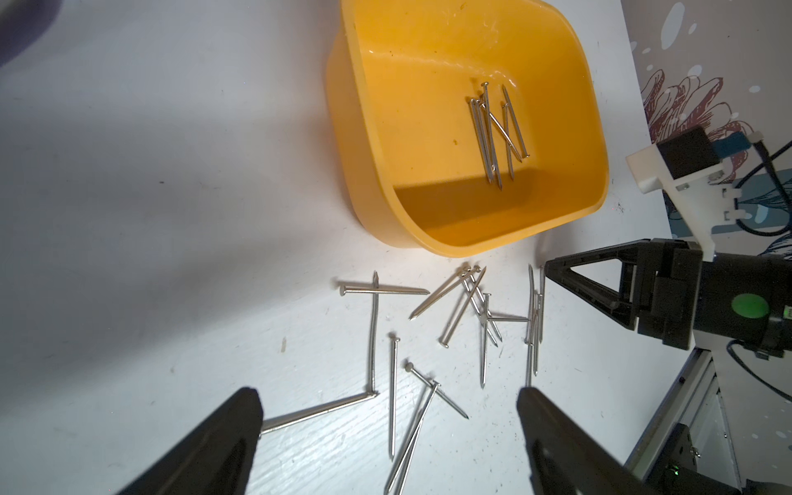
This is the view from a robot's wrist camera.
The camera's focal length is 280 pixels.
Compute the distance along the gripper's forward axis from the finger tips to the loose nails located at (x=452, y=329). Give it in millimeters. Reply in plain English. For the fingertips to be even with the loose nails located at (x=452, y=329), the arm must advance 104 millimeters.
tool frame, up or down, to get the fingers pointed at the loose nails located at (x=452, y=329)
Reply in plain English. For pointing at the loose nails located at (x=452, y=329), the required vertical shift in the gripper's frame is down.
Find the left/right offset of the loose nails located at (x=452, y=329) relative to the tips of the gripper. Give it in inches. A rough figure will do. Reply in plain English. The side offset from the fingertips to the loose nails located at (x=452, y=329) works out to 2 inches right.
